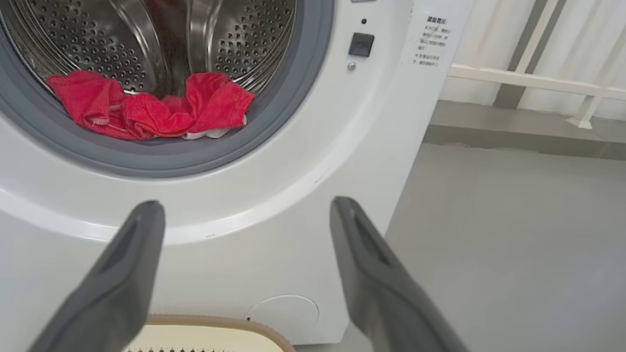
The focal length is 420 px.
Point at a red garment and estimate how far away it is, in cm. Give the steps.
Position in the image: (117, 114)
Opposite edges: (64, 104), (247, 108)
Apparent size = √((247 - 64)² + (108 - 104)²) = 183 px
Real size ≈ 21.2 cm
Distance from the camera = focal length × real size / apparent size = 420 × 21.2 / 183 = 48.7 cm
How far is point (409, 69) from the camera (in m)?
0.43
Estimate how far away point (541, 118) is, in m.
1.65
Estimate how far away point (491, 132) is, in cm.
147.3
